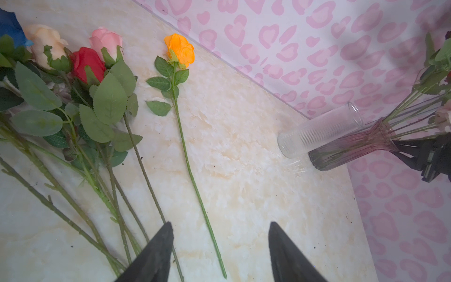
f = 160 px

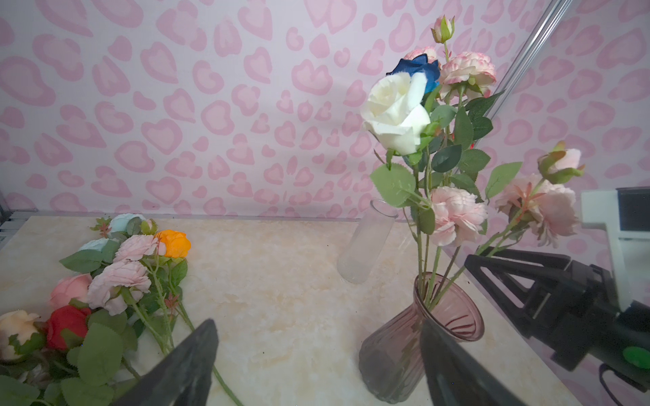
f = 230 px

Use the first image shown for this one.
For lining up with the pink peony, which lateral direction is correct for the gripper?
Left
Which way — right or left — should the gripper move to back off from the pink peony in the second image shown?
Left
